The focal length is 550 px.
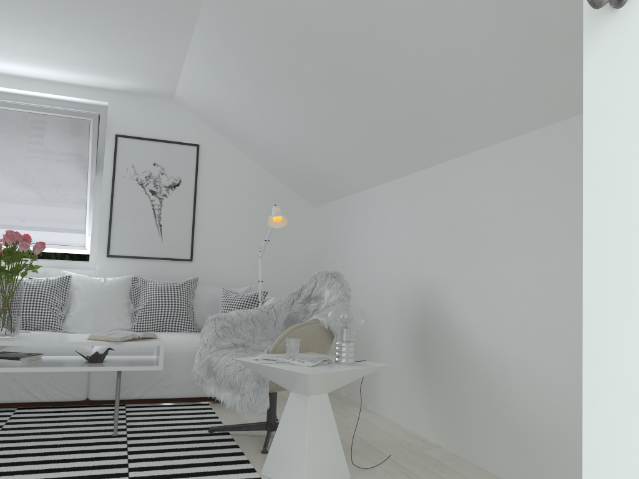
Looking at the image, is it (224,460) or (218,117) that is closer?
(224,460)

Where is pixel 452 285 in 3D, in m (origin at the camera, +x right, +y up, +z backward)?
(0.74, -0.26, -3.09)

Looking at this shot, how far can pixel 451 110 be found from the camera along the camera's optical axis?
2778 mm

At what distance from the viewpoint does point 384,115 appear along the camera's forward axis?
3.19 metres

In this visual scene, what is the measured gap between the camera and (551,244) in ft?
7.88

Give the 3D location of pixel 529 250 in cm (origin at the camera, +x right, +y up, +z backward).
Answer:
(96, -5, -253)

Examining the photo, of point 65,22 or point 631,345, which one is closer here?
point 631,345

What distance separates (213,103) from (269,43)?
56.7 inches

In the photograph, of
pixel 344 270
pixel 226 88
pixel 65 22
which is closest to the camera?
pixel 65 22

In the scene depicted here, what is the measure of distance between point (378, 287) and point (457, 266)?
3.27 ft

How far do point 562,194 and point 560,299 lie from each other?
0.45m

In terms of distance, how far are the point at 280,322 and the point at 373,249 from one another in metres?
0.99

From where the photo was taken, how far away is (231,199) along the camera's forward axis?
5.14 m

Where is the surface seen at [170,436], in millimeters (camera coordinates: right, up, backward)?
(-827, -1093, -3061)

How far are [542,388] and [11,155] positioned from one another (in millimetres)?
4412

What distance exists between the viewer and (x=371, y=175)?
13.1 feet

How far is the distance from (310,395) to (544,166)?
146cm

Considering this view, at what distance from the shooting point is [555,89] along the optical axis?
2.25 metres

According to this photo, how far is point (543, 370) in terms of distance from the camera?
2395 mm

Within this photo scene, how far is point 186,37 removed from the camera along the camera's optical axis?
371 centimetres

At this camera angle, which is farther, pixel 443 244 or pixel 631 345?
pixel 443 244

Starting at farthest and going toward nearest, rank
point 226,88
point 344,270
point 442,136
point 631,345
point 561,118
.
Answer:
point 344,270, point 226,88, point 442,136, point 561,118, point 631,345

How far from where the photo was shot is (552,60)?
2130mm
